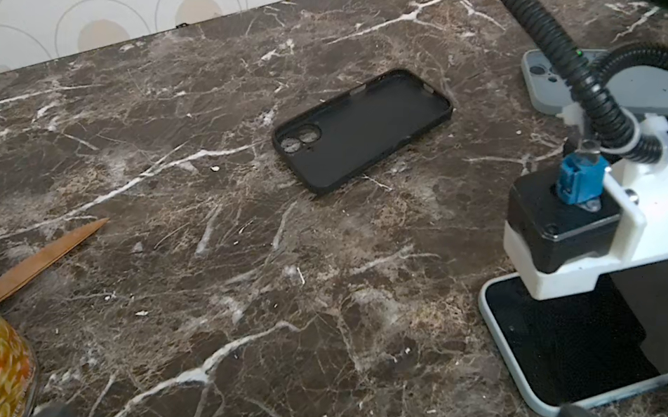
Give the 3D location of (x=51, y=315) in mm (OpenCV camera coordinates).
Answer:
(-183, 63, 303)

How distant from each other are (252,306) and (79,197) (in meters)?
0.17

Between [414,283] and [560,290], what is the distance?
0.12 metres

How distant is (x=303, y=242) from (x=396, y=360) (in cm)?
9.6

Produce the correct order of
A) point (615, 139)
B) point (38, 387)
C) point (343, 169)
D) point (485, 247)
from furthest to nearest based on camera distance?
point (343, 169)
point (485, 247)
point (38, 387)
point (615, 139)

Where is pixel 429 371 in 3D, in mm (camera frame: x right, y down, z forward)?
(53, 85, 278)

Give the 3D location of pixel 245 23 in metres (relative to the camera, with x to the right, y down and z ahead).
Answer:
(-0.098, -0.193, 0.504)

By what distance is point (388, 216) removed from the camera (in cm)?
34.2

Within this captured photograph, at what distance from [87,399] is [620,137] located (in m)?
0.29

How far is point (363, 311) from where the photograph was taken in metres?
0.30

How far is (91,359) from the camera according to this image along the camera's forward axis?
0.936ft

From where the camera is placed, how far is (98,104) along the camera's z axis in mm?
428

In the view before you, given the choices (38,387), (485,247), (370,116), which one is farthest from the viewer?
(370,116)

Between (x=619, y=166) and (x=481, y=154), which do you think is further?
(x=481, y=154)

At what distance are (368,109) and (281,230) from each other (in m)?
0.14

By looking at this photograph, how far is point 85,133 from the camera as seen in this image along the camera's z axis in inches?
15.96

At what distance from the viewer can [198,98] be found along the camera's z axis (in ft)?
1.41

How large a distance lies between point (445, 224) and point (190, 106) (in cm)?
24.6

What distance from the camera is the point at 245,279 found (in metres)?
0.32

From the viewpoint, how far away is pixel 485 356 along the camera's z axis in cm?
28.3

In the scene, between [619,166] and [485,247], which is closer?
[619,166]

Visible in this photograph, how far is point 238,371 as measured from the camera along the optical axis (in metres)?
0.28

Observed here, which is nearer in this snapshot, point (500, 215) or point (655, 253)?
point (655, 253)
